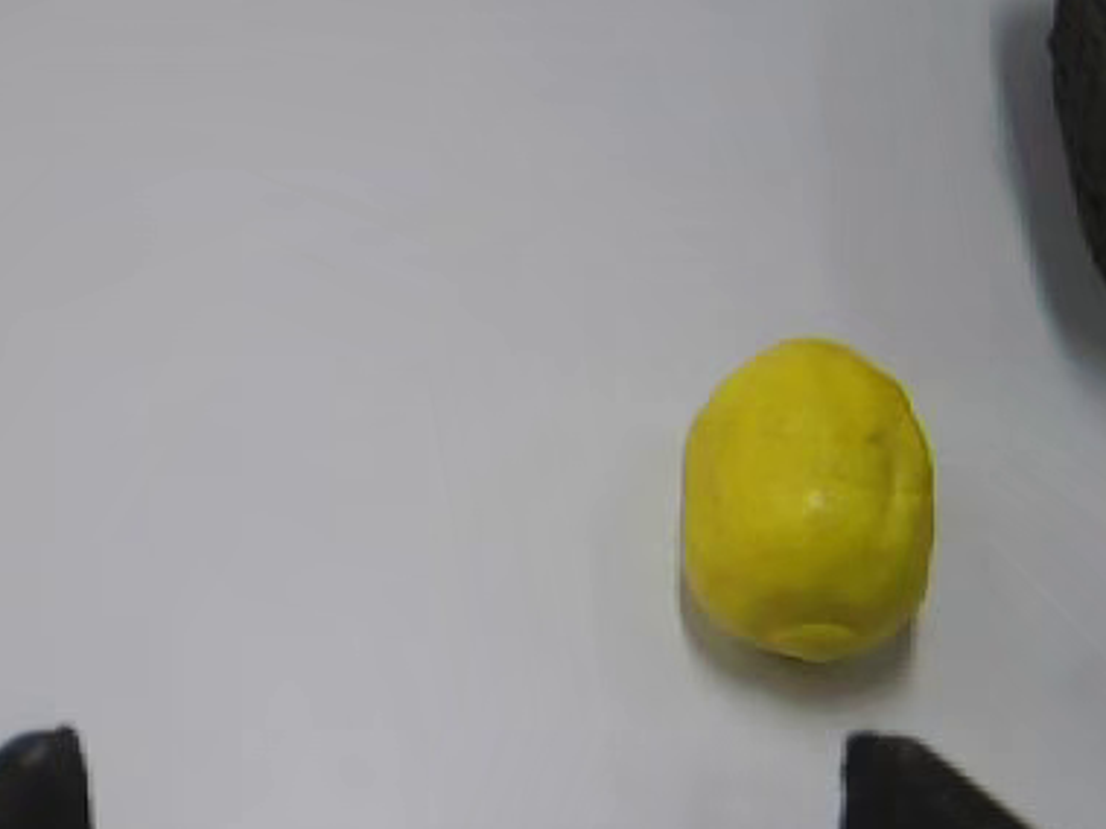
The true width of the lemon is 6.1 centimeters.
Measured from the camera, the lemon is 33.8 centimeters away.
